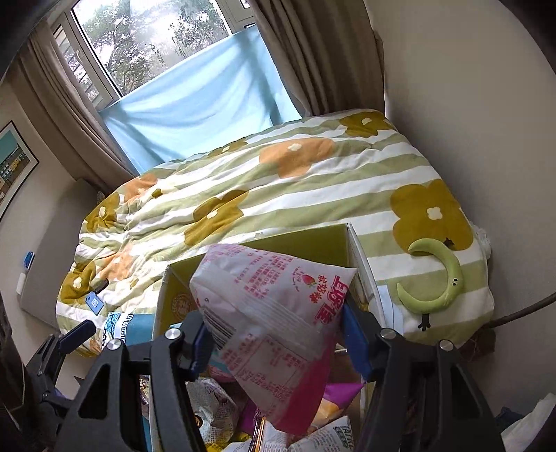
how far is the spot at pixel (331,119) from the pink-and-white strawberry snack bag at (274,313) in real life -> 40.4 inches
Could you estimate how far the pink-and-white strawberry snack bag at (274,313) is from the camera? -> 3.3 inches
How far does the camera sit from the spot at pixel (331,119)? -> 34.9 inches
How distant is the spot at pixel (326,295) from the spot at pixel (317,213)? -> 21.0 inches
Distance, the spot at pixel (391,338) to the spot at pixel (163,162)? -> 65.0 inches
